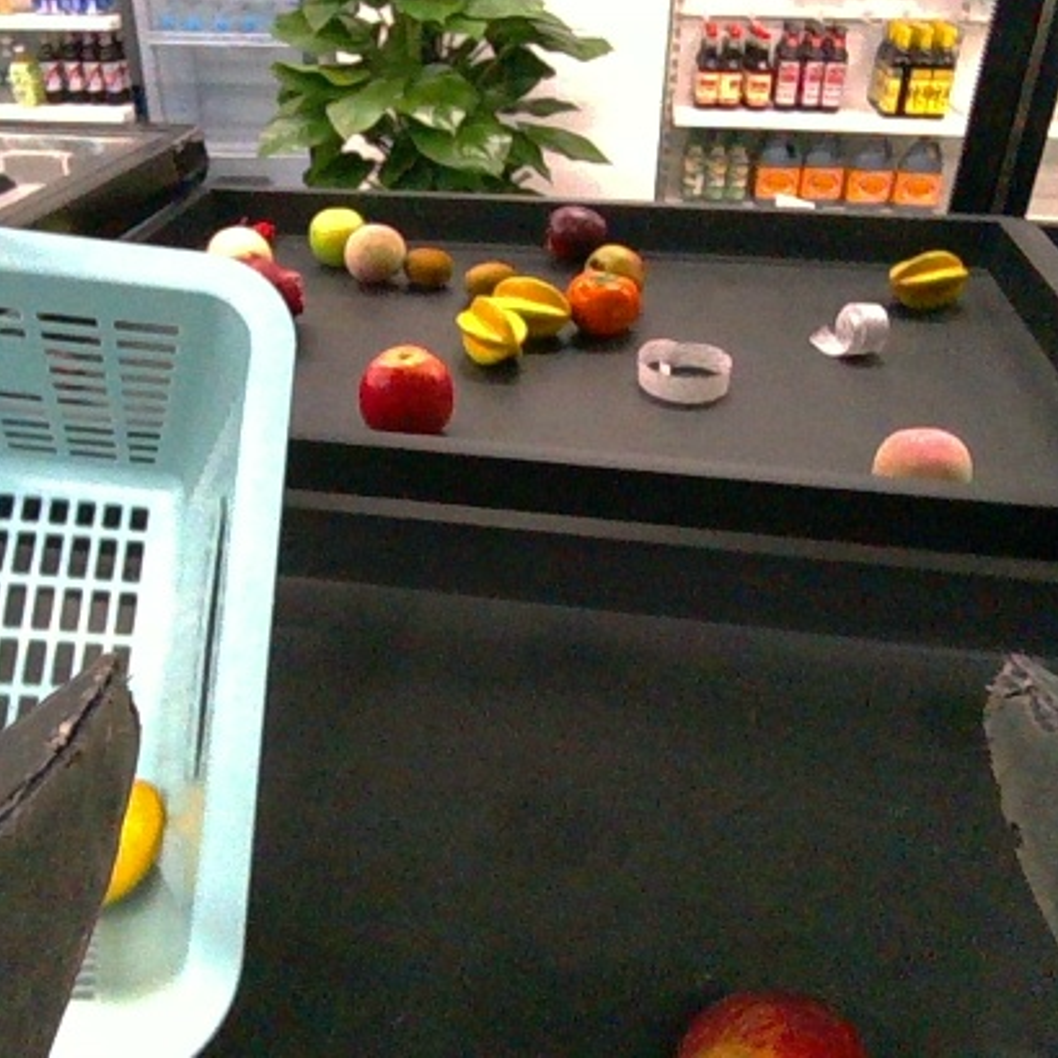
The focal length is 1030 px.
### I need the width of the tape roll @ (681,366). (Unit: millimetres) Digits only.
99

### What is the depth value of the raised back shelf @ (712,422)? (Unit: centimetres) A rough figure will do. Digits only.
105

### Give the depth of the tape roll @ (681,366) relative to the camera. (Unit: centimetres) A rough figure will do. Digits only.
113

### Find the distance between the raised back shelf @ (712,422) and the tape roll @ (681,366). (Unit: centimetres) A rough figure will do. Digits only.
11

